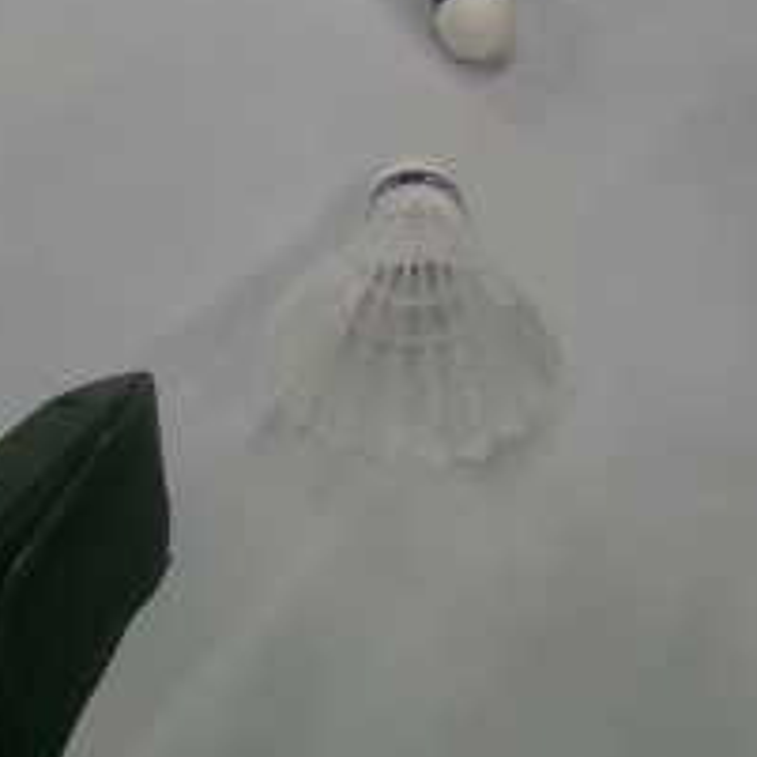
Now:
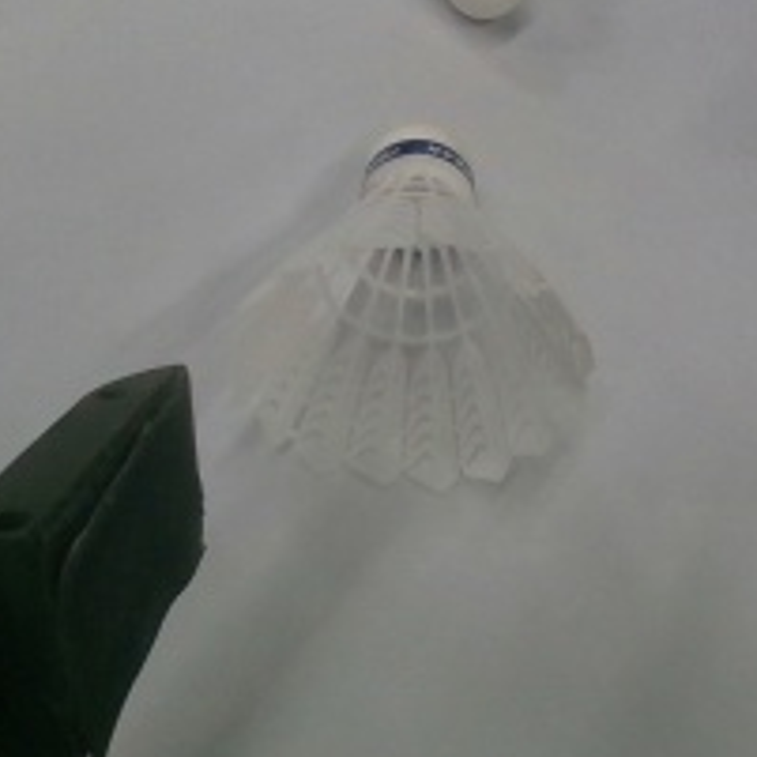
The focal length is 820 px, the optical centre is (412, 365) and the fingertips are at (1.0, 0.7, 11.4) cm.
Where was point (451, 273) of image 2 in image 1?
[444, 285]
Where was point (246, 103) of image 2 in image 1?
[264, 136]
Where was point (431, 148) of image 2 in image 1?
[427, 178]
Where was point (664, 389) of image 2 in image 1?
[627, 384]
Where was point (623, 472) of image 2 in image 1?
[590, 454]
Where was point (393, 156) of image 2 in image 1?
[395, 185]
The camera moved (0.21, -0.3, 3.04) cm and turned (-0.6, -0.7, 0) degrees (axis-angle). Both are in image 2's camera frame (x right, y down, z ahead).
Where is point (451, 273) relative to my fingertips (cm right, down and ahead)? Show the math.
In image 1: (444, 285)
Lens distortion: small
With the camera's turn undone = (444, 285) rotated by (0.6, 0.7, 0) degrees = (454, 276)
Parallax in x = 454 - 451 = 3 px, too small to triangulate
Depth ≈ 19.5 cm
Right of the camera = (x - centre x) · depth / focal length = (451 - 412) · 19.5 / 820 = 0.9 cm
Down from the camera = (y - centre y) · depth / focal length = (273 - 365) · 19.5 / 820 = -2.2 cm
Offset = (right, down, depth) - fingertips = (0.9, -2.2, 19.5) - (1.0, 0.7, 11.4) = (-0.1, -2.9, 8.1) cm
Is that point where the fingertips would close? no
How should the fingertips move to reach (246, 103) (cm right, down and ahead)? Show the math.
In image 1: (264, 136)
Lens distortion: small
With the camera's turn undone = (264, 136) rotated by (0.6, 0.7, 0) degrees = (274, 127)
Parallax in x = 274 - 246 = 28 px
Pixels from centre = 274 - 412 = -138 px
Depth = (focal length · move right - pixels from centre · move ahead) / parallax = (820 · 0.21 - (-138) · 3.04) / 28 = (172.2 - (-419.52)) / 28 = 591.72 / 28 = 21.1 cm
Right of the camera = (x - centre x) · depth / focal length = (246 - 412) · 21.1 / 820 = -4.3 cm
Down from the camera = (y - centre y) · depth / focal length = (103 - 365) · 21.1 / 820 = -6.7 cm
Offset = (right, down, depth) - fingertips = (-4.3, -6.7, 21.1) - (1.0, 0.7, 11.4) = (-5.3, -7.4, 9.7) cm
Is that point where the fingertips would close? no
